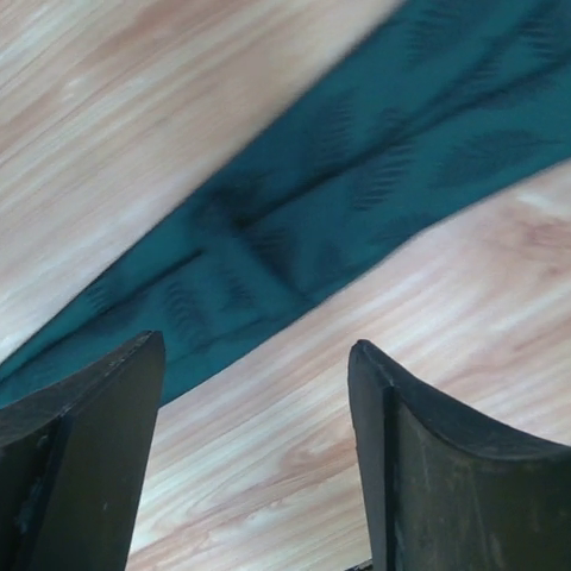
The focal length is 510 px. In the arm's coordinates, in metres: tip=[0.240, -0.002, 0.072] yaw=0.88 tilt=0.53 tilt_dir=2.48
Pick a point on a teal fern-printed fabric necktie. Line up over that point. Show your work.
Teal fern-printed fabric necktie: at (487, 88)
Spot straight below the gripper: (261, 282)
Error right in the image ≈ 0.080 m
Error up in the image ≈ 0.070 m
Image right, in the arm's axes = (cos(yaw), sin(yaw)) = (cos(0.88), sin(0.88)) = (0.637, 0.771)
Image up, in the arm's axes = (-sin(yaw), cos(yaw)) = (-0.771, 0.637)
Move = error right × image right + error up × image up = 0.080 × (0.637, 0.771) + 0.070 × (-0.771, 0.637) = (-0.003, 0.106) m
Target = tip + move = (0.240, -0.002) + (-0.003, 0.106) = (0.237, 0.104) m
Length of the move = √((-0.003)² + 0.106²) = 0.106 m
Lined up to begin with (within 0.02 m)? 0.106 ≥ 0.02, so no
